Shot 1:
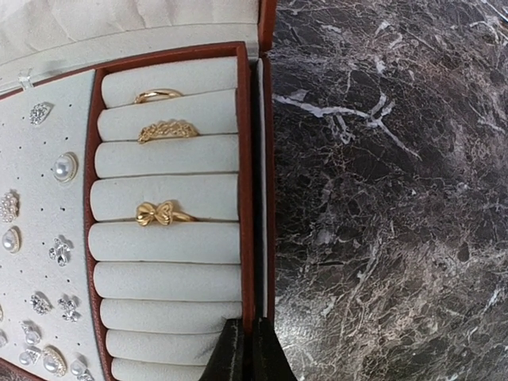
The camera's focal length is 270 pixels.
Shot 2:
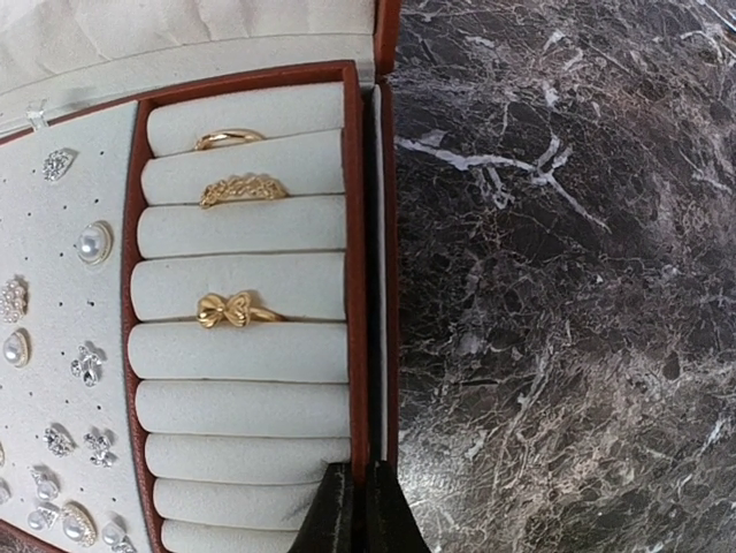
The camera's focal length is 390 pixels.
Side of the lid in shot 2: left.
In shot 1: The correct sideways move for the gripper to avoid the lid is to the right.
